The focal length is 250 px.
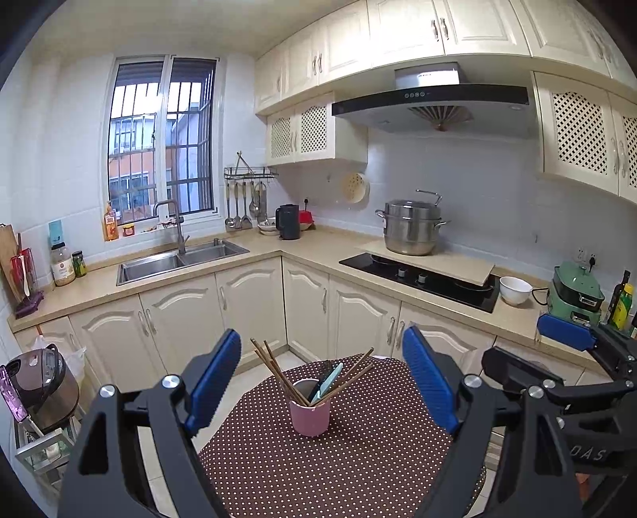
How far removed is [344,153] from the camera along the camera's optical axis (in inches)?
52.97

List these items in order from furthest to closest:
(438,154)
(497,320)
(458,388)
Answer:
(438,154) → (497,320) → (458,388)

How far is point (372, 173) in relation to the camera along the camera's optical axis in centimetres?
151.5

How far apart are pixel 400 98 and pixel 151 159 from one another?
1.589m

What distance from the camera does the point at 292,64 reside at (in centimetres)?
118.2

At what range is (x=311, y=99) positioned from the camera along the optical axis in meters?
1.312

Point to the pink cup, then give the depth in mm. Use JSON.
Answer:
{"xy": [309, 418], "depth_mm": 400}

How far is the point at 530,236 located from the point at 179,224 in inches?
78.98

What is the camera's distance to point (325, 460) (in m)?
0.364

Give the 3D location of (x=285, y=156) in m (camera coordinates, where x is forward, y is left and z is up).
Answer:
(1.641, 0.252, 0.797)

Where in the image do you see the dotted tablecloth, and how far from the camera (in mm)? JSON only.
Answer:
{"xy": [358, 470], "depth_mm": 340}

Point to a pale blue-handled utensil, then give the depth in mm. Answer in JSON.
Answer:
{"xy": [326, 383], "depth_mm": 428}

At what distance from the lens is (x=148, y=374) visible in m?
1.002

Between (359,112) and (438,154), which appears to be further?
(438,154)

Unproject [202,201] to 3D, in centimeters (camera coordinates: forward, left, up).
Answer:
(168.6, 90.6, 50.2)

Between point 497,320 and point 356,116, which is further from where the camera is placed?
point 356,116

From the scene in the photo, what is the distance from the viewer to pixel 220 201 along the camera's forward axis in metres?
1.696

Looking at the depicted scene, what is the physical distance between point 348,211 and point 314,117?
2.355 ft

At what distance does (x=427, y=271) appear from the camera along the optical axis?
99.5 centimetres

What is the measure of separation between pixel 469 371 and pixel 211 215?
1.849 m
